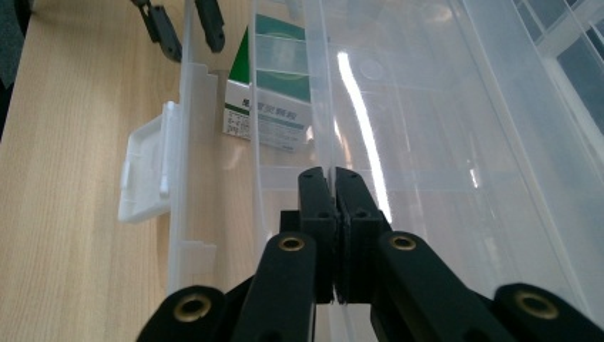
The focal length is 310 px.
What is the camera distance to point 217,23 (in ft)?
0.796

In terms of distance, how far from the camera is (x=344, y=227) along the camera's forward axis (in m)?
0.082

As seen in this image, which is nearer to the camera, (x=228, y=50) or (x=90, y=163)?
(x=90, y=163)

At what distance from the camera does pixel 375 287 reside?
0.250 ft

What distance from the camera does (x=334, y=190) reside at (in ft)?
0.334

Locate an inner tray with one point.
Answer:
(321, 107)

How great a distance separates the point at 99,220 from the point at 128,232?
2.5cm

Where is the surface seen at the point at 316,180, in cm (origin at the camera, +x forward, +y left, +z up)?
(10.6, -0.5, -0.3)

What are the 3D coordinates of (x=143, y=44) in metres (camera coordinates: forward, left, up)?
(0.328, 0.169, 0.134)

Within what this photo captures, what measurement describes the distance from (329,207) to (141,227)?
219 mm

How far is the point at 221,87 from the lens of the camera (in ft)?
1.084

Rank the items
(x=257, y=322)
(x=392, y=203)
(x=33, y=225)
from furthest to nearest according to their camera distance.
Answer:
(x=33, y=225), (x=392, y=203), (x=257, y=322)

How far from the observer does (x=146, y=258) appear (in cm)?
24.2

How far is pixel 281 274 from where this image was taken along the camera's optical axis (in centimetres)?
6.2

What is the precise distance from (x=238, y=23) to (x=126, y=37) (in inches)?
5.02

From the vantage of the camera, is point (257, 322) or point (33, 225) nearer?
point (257, 322)

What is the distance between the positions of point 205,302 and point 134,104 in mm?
291

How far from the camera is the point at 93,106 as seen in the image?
28.4 cm
